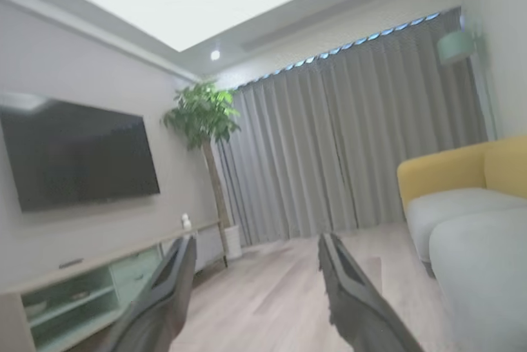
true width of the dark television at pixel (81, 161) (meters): 0.71
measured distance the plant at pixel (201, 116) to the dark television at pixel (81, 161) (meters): 1.55
